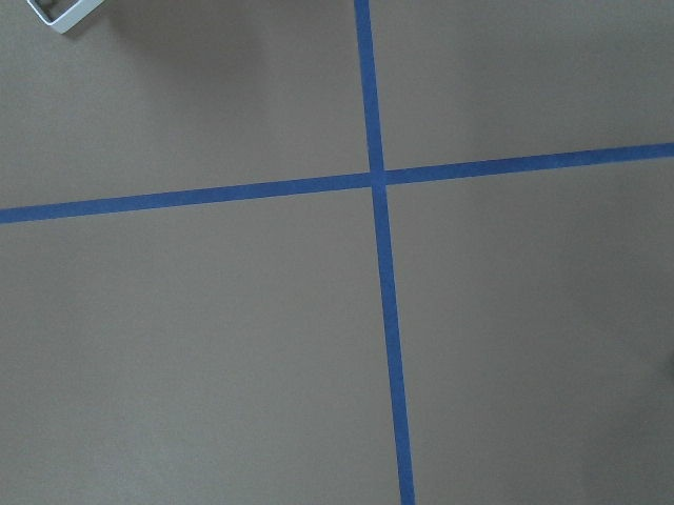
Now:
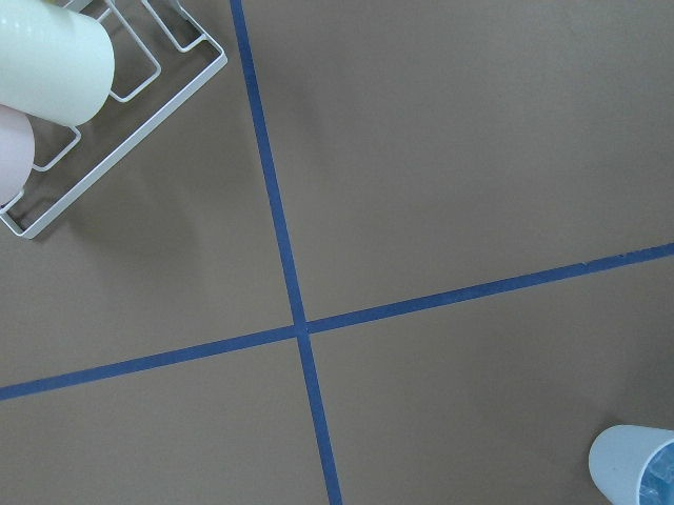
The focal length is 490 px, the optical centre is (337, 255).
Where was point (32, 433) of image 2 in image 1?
[61, 262]
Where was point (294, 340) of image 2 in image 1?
[368, 189]
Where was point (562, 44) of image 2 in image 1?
out of view
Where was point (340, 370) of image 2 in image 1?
[417, 230]
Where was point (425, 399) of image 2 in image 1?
[510, 273]
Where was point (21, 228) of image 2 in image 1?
[50, 18]
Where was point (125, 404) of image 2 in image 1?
[169, 241]
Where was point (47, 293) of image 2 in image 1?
[82, 102]
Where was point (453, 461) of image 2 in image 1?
[530, 342]
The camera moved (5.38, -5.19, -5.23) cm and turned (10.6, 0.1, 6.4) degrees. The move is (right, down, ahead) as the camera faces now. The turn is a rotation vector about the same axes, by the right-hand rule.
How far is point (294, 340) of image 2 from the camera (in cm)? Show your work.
Match in image 1: (368, 189)
Lens distortion: small
Without the rotation = (368, 189) rotated by (-10.6, -0.1, -6.4) degrees = (364, 277)
Parallax in x = 364 − 294 = 70 px
Pixels from centre = 364 − 337 = 27 px
Depth = (focal length × move right − pixels from centre × move ahead) / parallax = (490 × 5.38 − 27 × (-5.23)) / 70 = (2636.2 − (-141.21)) / 70 = 2777.41 / 70 = 39.7 cm
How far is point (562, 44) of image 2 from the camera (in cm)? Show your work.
Match in image 1: out of view, so can't triangulate
Estimated depth ≈ 41.9 cm
